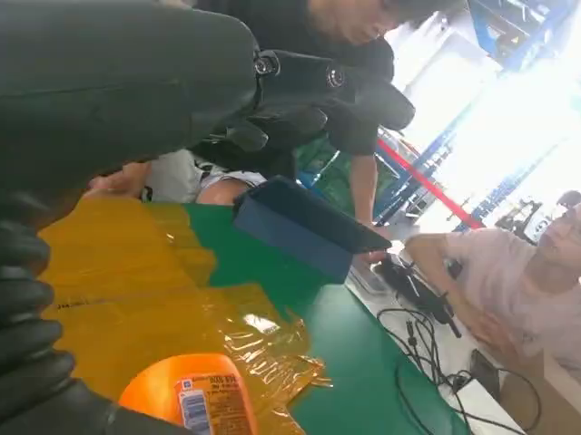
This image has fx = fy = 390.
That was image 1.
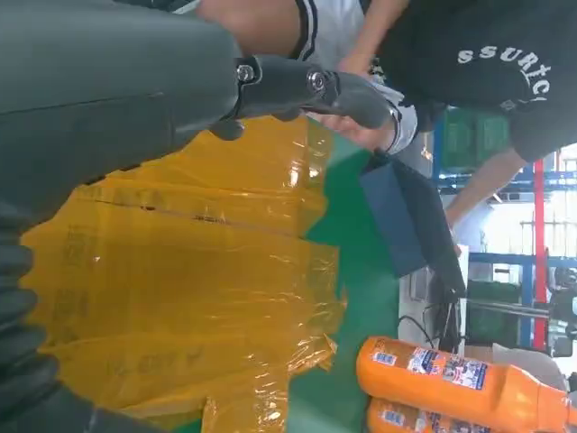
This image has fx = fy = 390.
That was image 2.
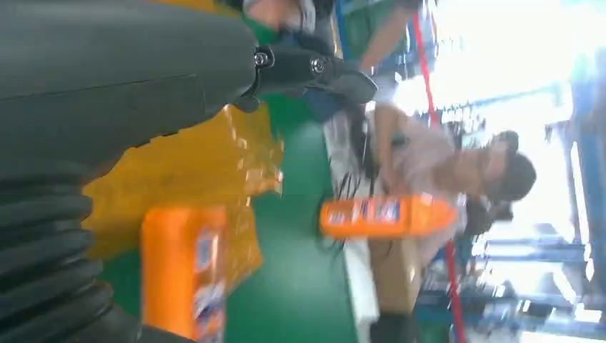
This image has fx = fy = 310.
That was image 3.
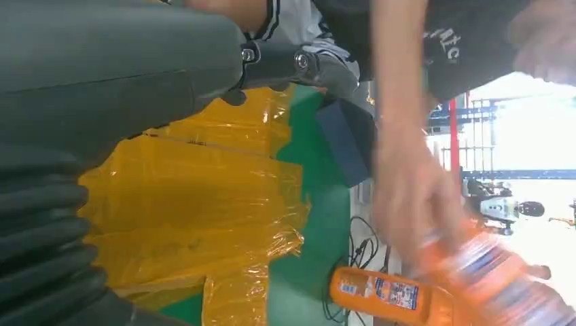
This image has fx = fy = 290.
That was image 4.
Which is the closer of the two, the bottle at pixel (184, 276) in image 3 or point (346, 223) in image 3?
the bottle at pixel (184, 276) in image 3
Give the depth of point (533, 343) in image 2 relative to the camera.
1782 millimetres
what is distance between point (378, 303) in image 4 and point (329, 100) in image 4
409 millimetres
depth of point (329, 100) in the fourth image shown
593 millimetres
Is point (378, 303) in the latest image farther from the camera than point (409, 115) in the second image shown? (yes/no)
no
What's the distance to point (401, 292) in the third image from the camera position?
860 millimetres
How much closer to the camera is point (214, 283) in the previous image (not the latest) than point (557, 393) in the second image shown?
115 millimetres
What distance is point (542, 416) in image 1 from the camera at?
631 millimetres
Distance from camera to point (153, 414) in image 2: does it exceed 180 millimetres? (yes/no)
yes
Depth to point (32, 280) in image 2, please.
238 millimetres
